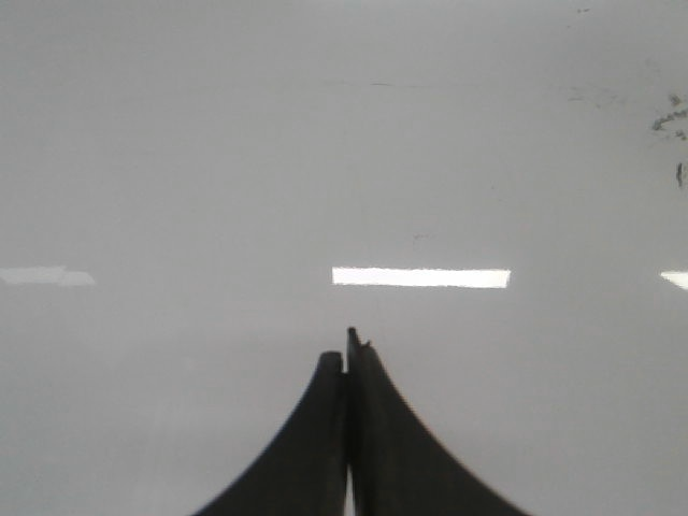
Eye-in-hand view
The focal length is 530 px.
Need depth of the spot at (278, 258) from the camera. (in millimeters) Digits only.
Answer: 328
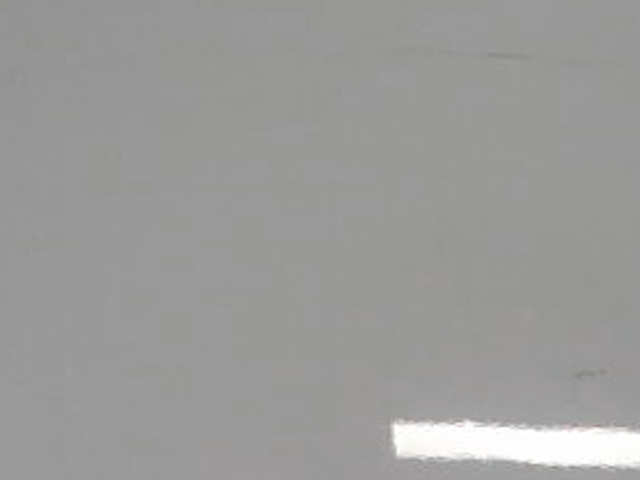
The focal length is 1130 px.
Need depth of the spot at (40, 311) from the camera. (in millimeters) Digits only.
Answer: 349
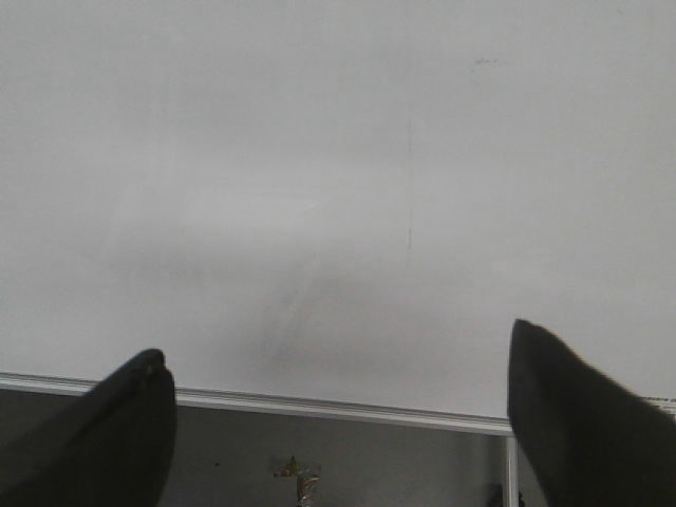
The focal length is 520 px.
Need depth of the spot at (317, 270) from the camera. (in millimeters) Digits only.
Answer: 299
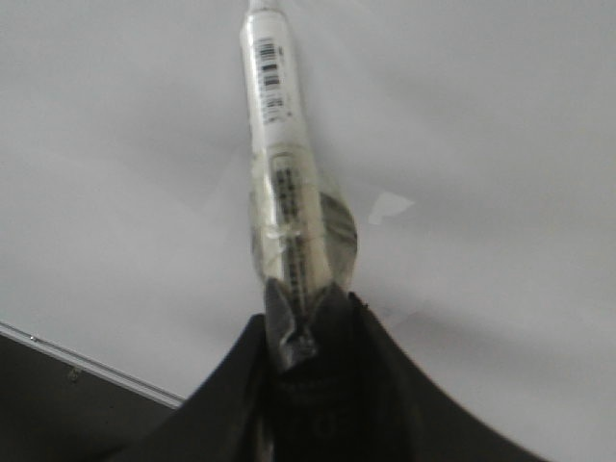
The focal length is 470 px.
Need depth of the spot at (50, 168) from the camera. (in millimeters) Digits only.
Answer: 230
